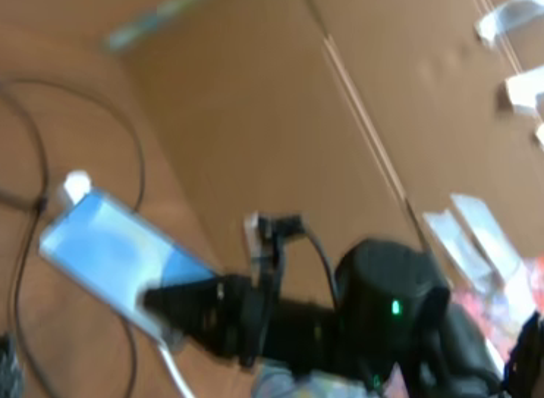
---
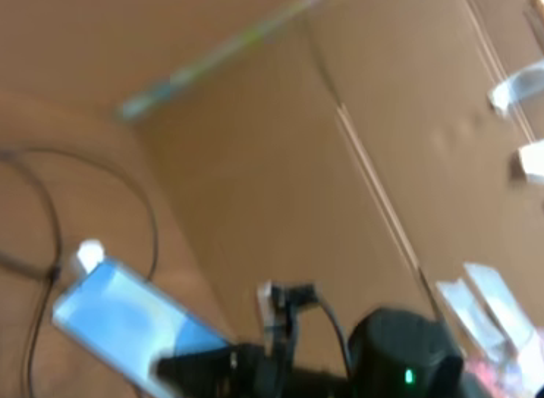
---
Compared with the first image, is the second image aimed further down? no
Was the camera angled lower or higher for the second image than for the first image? higher
